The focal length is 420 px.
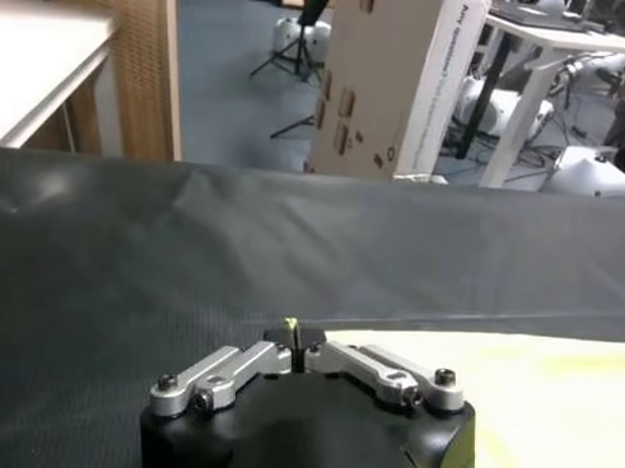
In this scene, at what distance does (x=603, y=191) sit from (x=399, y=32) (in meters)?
1.245

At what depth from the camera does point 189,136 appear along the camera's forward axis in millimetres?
2164

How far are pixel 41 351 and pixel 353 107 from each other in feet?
4.126

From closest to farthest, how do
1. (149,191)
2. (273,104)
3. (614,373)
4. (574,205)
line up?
(614,373)
(149,191)
(574,205)
(273,104)

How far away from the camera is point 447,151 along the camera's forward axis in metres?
2.442

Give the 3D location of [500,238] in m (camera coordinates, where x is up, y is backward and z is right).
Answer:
(-0.003, -0.335, 0.145)

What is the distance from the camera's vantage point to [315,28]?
3.345 m

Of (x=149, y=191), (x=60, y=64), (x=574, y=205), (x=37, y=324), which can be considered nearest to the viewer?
(x=37, y=324)

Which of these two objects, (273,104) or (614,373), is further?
(273,104)

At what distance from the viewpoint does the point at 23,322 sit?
0.201 meters

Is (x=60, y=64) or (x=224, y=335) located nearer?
(x=224, y=335)

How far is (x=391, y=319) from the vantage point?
0.249m

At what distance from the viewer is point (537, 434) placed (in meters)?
0.205

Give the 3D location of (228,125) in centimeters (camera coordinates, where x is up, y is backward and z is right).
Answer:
(61.4, -233.5, -47.8)

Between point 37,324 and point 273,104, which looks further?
point 273,104

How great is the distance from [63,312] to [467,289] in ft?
0.802

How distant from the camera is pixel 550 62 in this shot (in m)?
1.216

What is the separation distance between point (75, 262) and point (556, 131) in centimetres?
335.6

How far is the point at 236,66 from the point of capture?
3.127m

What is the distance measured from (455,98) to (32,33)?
87.0 centimetres

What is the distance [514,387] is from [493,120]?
104.19 inches

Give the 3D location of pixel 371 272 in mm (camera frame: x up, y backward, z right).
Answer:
(-25, -278, 38)

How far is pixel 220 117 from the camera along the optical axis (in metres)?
2.409
